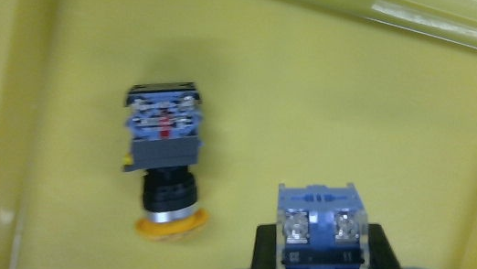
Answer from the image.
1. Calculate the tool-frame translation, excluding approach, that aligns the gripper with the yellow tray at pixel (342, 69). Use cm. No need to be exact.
Right by 2 cm, up by 7 cm
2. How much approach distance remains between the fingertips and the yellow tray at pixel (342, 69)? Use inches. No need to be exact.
Around 3 in
